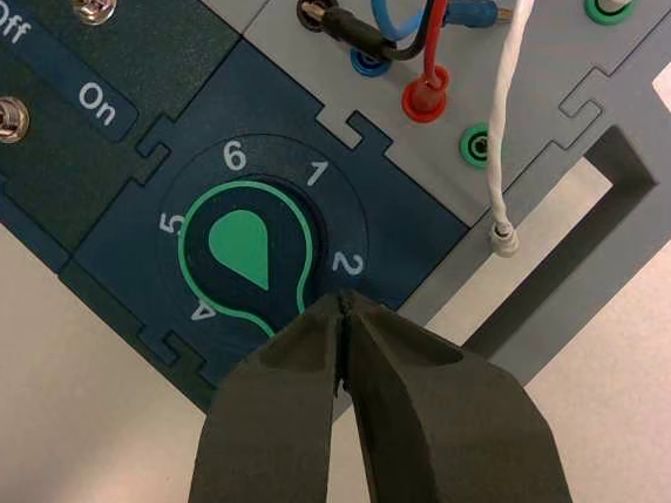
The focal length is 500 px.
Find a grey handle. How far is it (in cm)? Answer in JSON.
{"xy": [638, 191], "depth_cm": 15.6}
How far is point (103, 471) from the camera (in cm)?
28.0
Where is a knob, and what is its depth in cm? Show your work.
Pixel: (245, 250)
Edge pixels: (237, 317), (258, 181)
Apparent size = sqrt((258 - 237)**2 + (317 - 181)**2) = 138 px
Physical size ~ 4.2 cm
Depth = focal length * physical size / apparent size = 500 * 4.2 / 138 = 15.2 cm
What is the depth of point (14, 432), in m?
0.286
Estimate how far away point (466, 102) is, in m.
0.157
